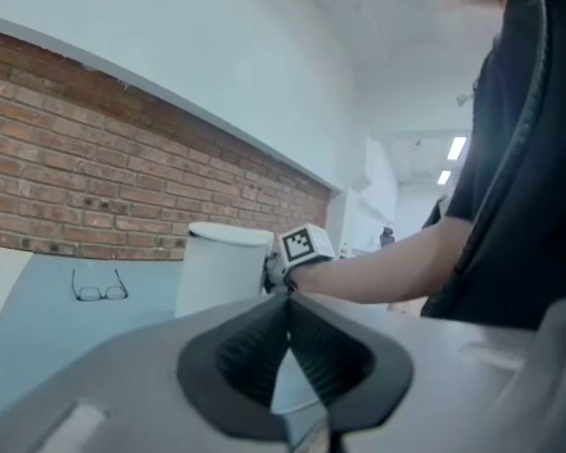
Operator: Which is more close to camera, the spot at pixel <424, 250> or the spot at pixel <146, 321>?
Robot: The spot at pixel <424, 250>
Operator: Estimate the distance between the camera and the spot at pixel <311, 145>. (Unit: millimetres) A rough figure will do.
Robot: 1343 millimetres
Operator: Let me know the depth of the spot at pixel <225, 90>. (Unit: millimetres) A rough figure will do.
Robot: 720 millimetres
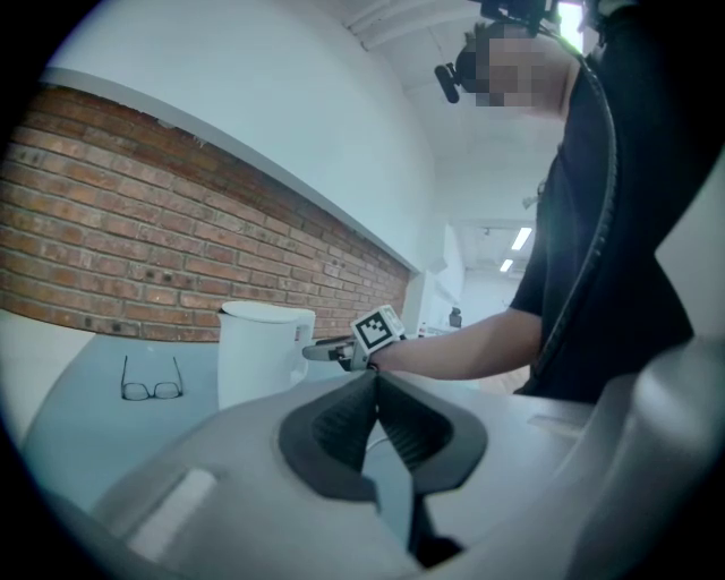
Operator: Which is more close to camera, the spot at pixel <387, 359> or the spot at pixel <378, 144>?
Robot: The spot at pixel <387, 359>
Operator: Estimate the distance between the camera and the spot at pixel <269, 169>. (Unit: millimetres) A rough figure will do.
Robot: 516 millimetres
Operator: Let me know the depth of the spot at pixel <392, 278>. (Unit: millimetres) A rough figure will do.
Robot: 1614 millimetres
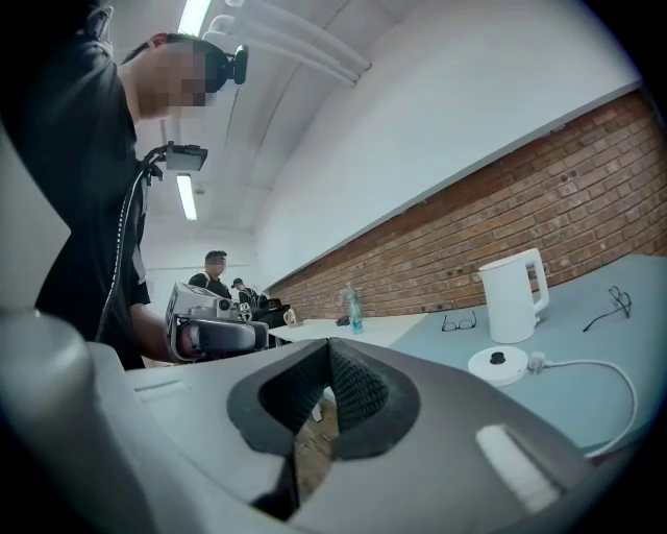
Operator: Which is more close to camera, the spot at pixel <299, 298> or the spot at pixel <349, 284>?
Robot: The spot at pixel <349, 284>
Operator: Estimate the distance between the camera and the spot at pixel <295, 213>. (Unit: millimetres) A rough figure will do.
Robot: 1978 millimetres
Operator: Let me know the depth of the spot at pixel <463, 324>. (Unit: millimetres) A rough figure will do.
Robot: 517 millimetres
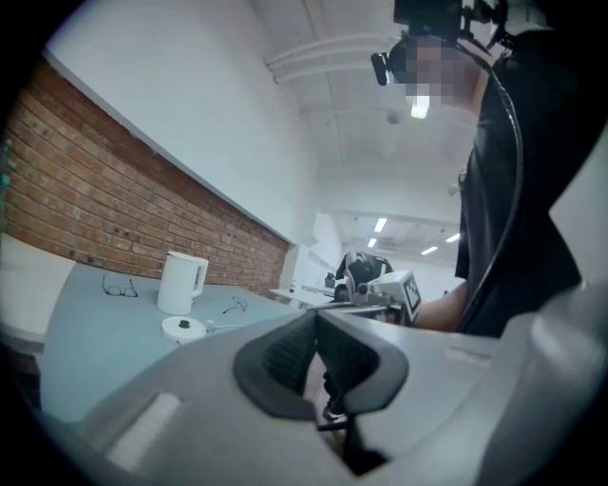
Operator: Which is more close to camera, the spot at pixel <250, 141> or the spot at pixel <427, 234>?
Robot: The spot at pixel <250, 141>
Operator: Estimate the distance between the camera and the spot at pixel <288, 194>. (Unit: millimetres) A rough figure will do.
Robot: 1718 millimetres
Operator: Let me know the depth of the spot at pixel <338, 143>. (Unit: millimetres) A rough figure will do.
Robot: 2010 millimetres
